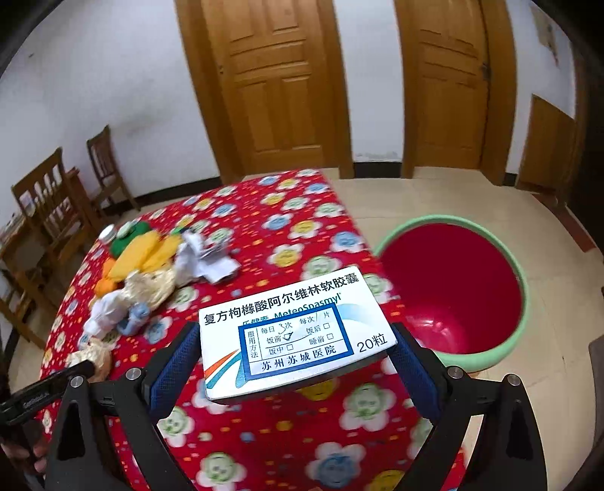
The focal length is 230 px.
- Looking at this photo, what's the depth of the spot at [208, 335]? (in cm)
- 9.8 cm.
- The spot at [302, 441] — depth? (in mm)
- 127 mm.
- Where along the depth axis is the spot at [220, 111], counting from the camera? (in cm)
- 136.9 cm.
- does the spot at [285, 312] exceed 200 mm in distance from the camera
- No.
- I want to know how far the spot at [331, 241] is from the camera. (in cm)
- 27.0 cm.
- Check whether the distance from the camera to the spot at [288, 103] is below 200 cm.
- Yes.
